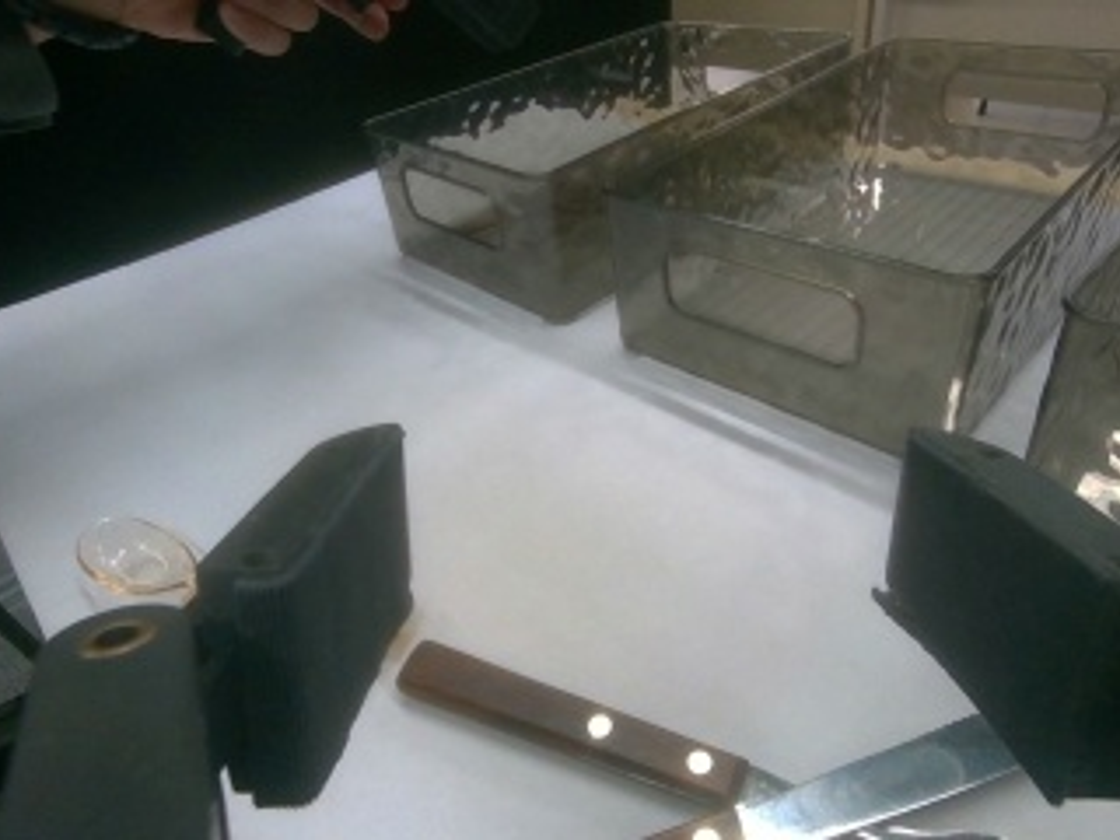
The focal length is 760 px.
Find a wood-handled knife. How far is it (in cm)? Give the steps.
Position in the image: (582, 719)
Edges: (408, 663), (765, 797)
Apparent span = √((765 - 408)² + (797 - 663)²) = 381 px
True span ≈ 10.2 cm
Distance = focal length × true span / apparent span = 760 × 10.2 / 381 = 20.3 cm
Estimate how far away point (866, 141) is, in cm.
46.3
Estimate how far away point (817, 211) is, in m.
0.437
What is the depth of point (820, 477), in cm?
27.3
